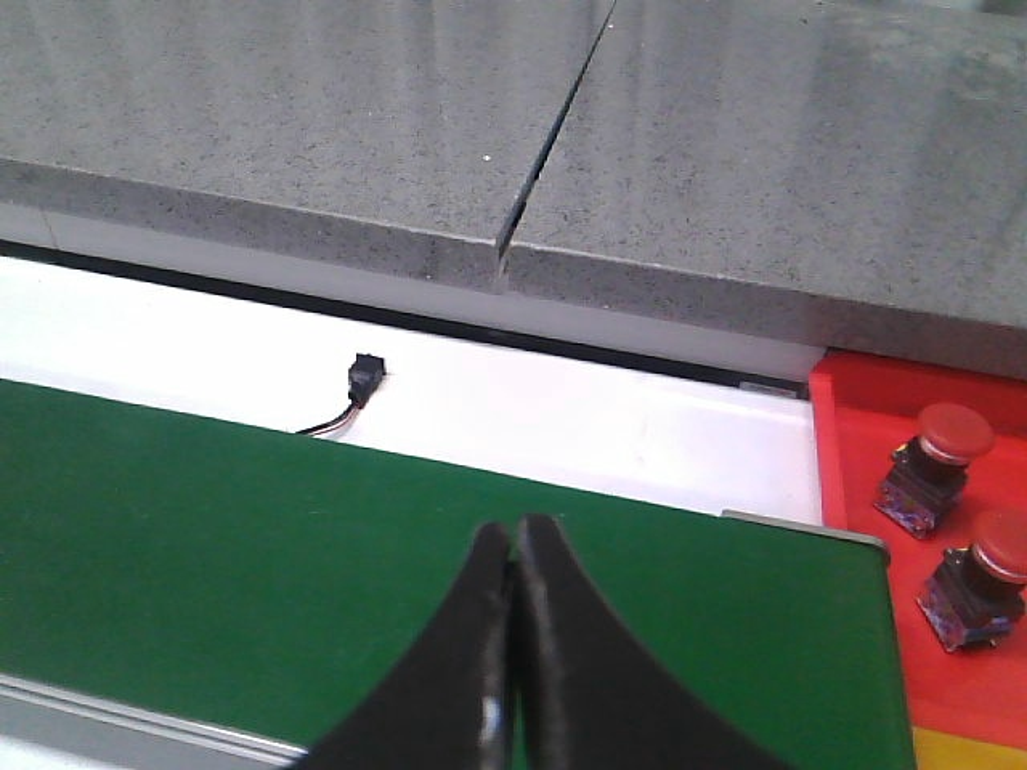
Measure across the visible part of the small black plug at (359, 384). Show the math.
Real span ≈ 3.6 cm
Endpoints: (351, 402), (374, 356)
Span in pixels = sqrt((374 - 351)^2 + (402 - 356)^2) = 51 px
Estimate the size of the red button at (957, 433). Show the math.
Real span ≈ 3.8 cm
Endpoints: (920, 433), (994, 433)
Span in pixels = 994 - 920 = 74 px
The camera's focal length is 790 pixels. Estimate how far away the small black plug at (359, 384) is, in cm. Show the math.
Distance from the camera = focal length * real span / span in pixels = 790 * 3.6 / 51 = 55.8 cm
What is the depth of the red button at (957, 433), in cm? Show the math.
Distance from the camera = focal length * real span / span in pixels = 790 * 3.8 / 74 = 40.6 cm
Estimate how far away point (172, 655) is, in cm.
32.1
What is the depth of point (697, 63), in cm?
74.6
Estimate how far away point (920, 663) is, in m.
0.403
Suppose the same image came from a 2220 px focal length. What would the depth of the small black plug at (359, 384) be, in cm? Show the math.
Distance from the camera = focal length * real span / span in pixels = 2220 * 3.6 / 51 = 156.7 cm
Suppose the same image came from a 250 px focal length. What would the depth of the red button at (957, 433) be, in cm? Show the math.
Distance from the camera = focal length * real span / span in pixels = 250 * 3.8 / 74 = 12.8 cm
